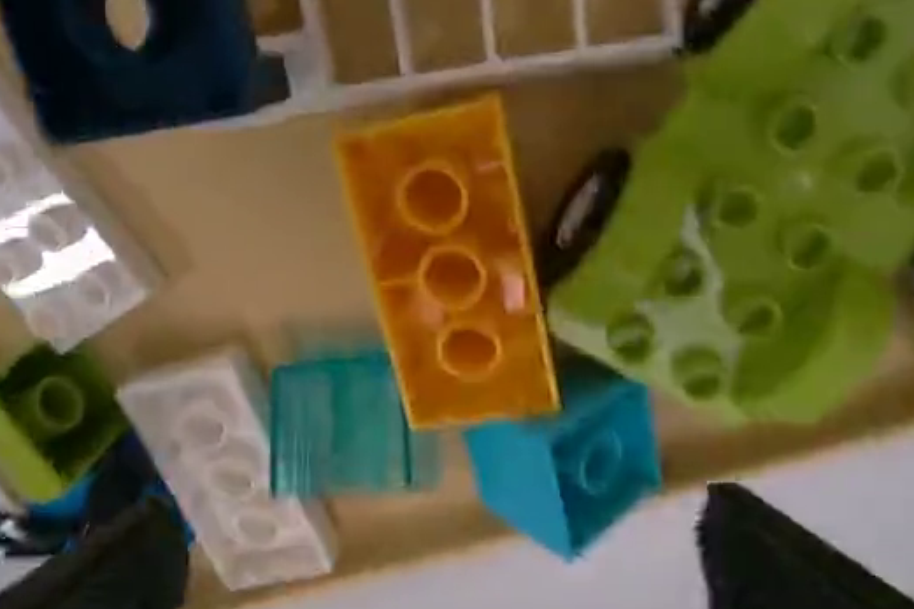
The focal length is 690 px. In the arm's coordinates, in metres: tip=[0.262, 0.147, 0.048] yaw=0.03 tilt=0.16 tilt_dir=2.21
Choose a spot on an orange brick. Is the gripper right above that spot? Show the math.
Orange brick: at (453, 271)
Spot straight below the gripper: (465, 369)
Offset right in the picture ≈ -0.002 m
Offset up in the picture ≈ 0.021 m
Picture right, in the arm's axes = (cos(yaw), sin(yaw)) = (cos(0.03), sin(0.03)) = (1.000, 0.030)
Picture up, in the arm's axes = (-sin(yaw), cos(yaw)) = (-0.030, 1.000)
Move = offset right × picture right + offset up × picture up = -0.002 × (1.000, 0.030) + 0.021 × (-0.030, 1.000) = (-0.003, 0.021) m
Goal = tip + move = (0.262, 0.147) + (-0.003, 0.021) = (0.259, 0.168) m
Length of the move = √((-0.003)² + 0.021²) = 0.021 m
Lined up (within 0.02 m)? 0.021 ≥ 0.02, so no
